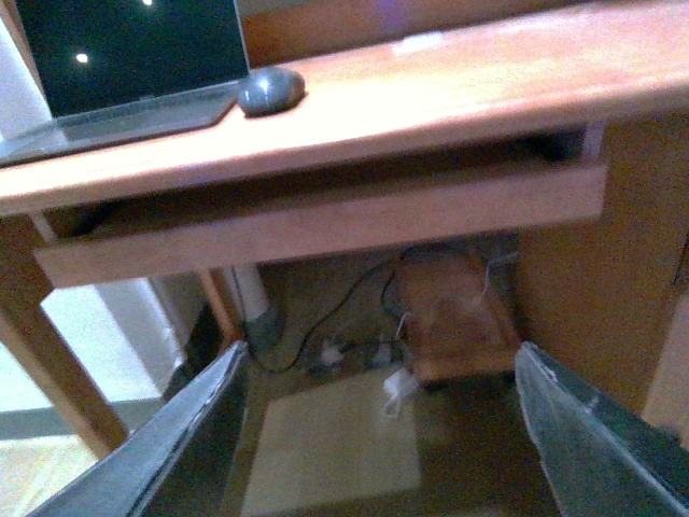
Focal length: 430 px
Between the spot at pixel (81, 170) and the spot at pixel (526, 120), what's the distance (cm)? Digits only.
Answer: 38.4
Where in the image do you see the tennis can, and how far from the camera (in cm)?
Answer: not found
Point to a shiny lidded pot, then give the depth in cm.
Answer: shiny lidded pot not found
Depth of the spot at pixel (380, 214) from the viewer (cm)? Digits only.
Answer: 37.1
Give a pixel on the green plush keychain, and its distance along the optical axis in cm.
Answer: not in this picture
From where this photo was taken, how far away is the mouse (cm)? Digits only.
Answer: 42.0
